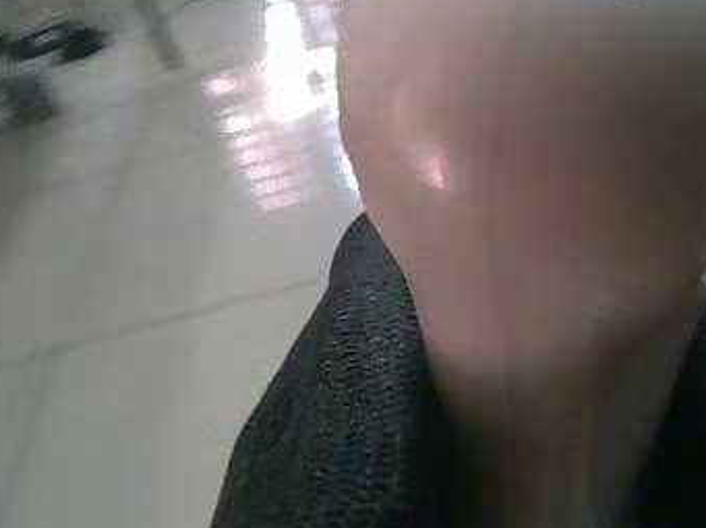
Is the gap between the camera and point (x=661, y=514) smaller than 40mm? True or false? -> false
Where along the depth axis is point (x=487, y=462), counting from the camera, in mm? Digits only. -> 67
In three-dimensional space, how far apart are point (x=533, y=408) and point (x=636, y=446), in mm? Digits only. -> 10
Report the depth value at point (x=533, y=408). Report lengths in mm. Digits only. -> 60
Find the distance between point (x=487, y=462) and point (x=657, y=506). Report lengths in mm. Digits only. -> 15
